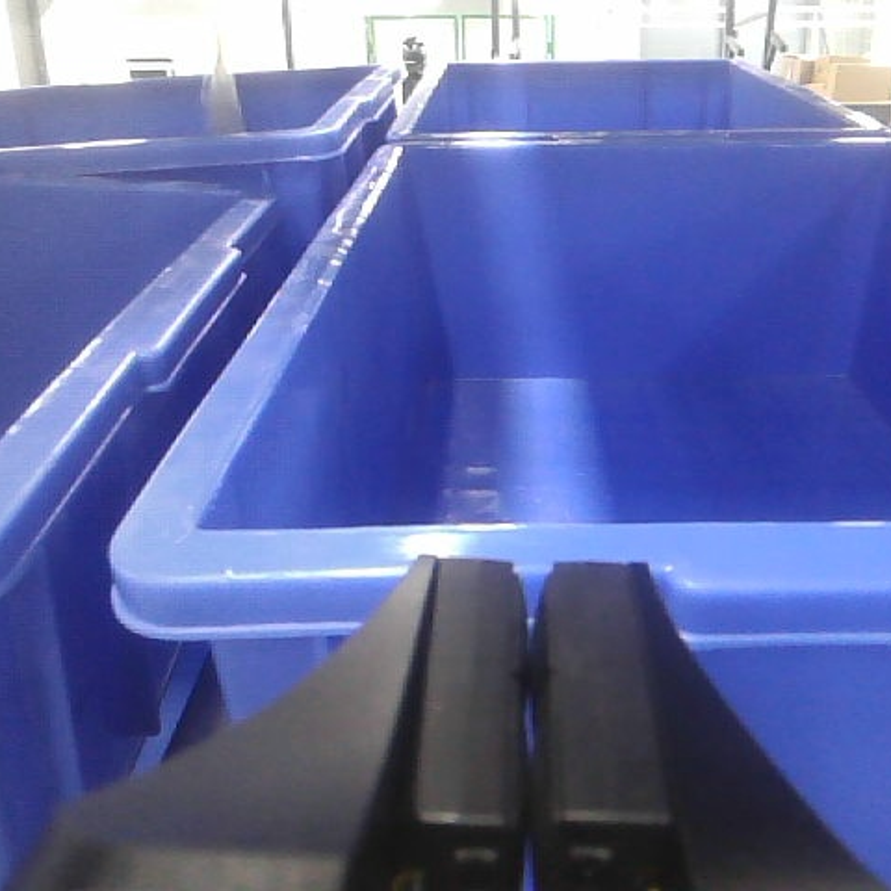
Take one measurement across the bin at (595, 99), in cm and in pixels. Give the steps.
Physical span ≈ 34.2 cm
Edges: (408, 103), (816, 95)
Span in the image = √((816 − 408)² + (103 − 95)²) = 408 px
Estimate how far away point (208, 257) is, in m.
0.397
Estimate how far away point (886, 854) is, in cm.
23.1
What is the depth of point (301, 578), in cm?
18.9
